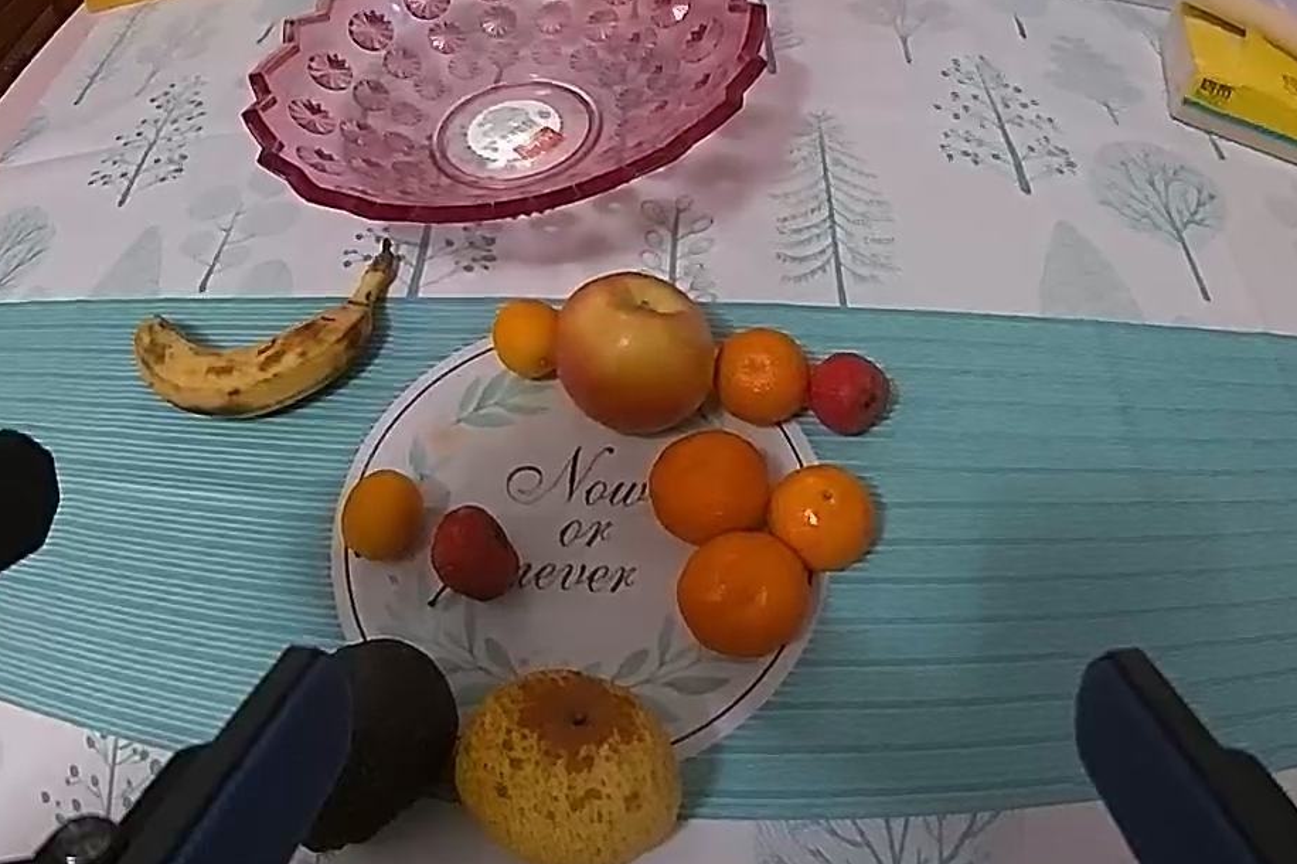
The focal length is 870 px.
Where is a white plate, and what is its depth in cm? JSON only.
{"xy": [557, 533], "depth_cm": 33.9}
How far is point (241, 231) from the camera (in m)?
0.426
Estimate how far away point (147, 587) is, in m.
0.315
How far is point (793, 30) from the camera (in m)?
0.527
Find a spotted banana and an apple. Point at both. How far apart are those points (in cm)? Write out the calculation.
Spotted banana: pixel (265, 356), depth ≈ 34.5 cm
Apple: pixel (637, 349), depth ≈ 32.1 cm
Gap in the image plane ≈ 17.0 cm
Depth gap = 34.5 - 32.1 = 2.4 cm
Total distance = √(gap in the image plane² + depth gap²) = √(17.0² + 2.4²) = 17.2 cm
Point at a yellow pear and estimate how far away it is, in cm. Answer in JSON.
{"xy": [568, 771], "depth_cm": 23.5}
